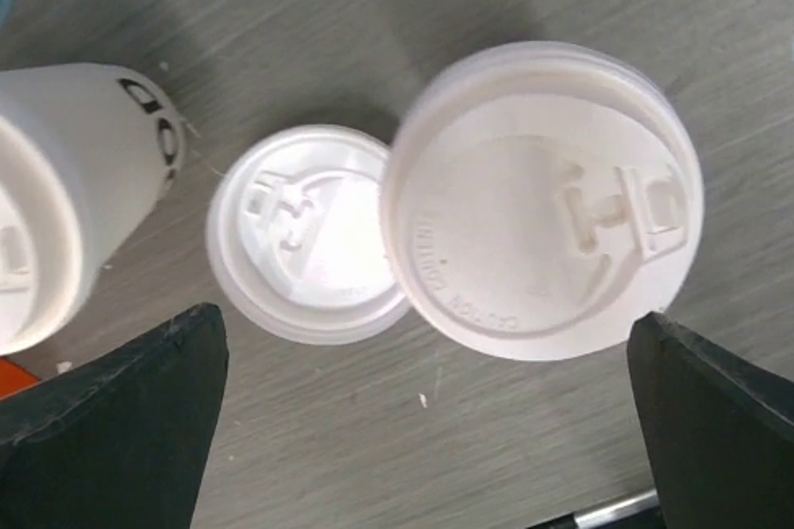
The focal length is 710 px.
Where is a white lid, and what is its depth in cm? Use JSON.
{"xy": [297, 251], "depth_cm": 30.2}
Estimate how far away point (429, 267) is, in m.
0.193
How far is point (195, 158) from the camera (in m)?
0.312
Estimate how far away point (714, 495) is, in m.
0.104
